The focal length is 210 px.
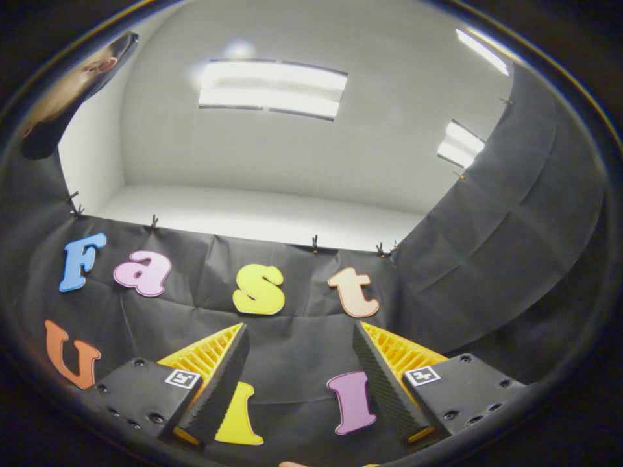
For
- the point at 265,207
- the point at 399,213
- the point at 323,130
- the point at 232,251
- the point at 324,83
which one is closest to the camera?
the point at 232,251

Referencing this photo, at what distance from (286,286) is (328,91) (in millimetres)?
1902

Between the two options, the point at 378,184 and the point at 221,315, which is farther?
the point at 378,184

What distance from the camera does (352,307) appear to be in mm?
1028

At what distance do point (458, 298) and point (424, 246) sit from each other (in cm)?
48.1

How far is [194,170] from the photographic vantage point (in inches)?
81.98

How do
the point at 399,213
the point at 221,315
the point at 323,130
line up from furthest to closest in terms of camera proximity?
1. the point at 399,213
2. the point at 323,130
3. the point at 221,315

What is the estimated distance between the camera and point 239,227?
2.019 meters

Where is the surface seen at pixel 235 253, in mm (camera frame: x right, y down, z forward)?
(-410, 121, 1066)

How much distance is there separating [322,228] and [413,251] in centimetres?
125.6

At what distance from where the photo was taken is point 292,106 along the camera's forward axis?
1630 mm

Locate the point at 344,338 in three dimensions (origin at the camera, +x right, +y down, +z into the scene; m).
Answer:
(0.158, 0.536, 0.820)

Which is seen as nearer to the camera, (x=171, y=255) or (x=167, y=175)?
(x=171, y=255)

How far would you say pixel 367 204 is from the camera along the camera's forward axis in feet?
9.714

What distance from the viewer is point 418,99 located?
1.532 metres

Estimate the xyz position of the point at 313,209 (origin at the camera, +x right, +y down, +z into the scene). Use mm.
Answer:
(23, -350, 2627)

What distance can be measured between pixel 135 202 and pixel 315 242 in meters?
2.210

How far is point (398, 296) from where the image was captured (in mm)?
1195

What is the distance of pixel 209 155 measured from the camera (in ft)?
6.431

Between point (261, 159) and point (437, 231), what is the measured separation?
75.35 inches

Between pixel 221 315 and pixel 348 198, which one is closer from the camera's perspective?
pixel 221 315

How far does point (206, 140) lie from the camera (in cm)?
179.0

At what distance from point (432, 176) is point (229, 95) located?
108.30 inches
